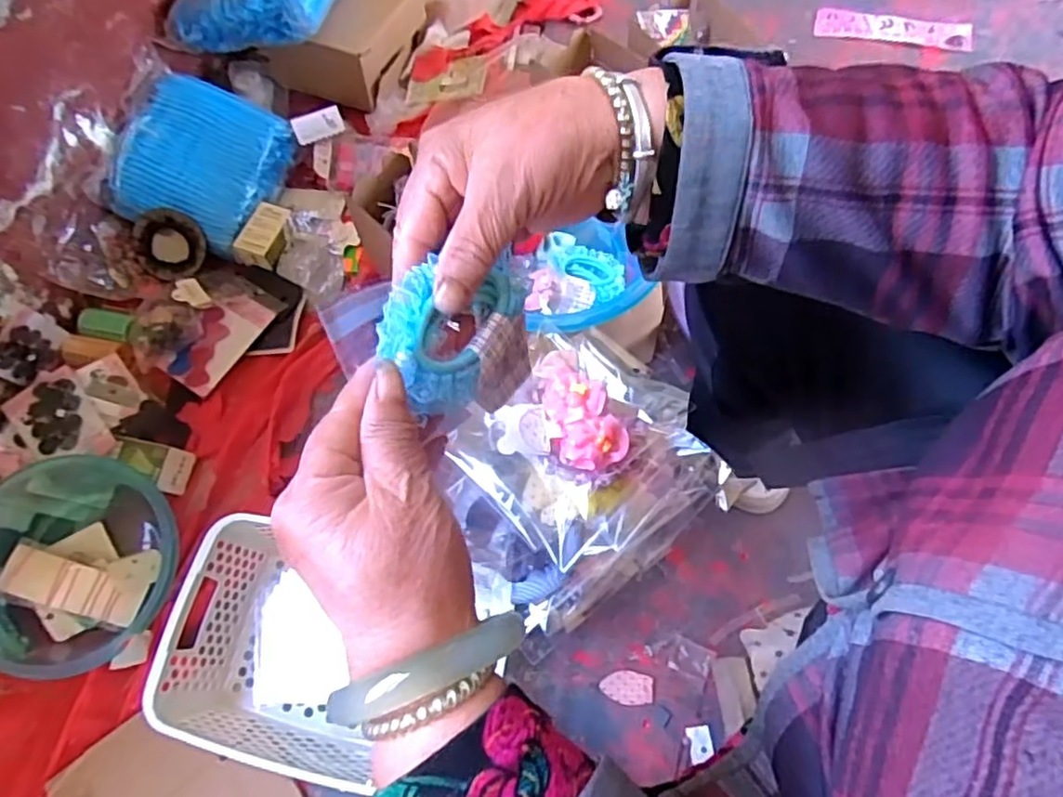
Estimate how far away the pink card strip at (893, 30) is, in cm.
105.2
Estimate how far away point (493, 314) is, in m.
0.287
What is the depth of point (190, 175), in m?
0.882
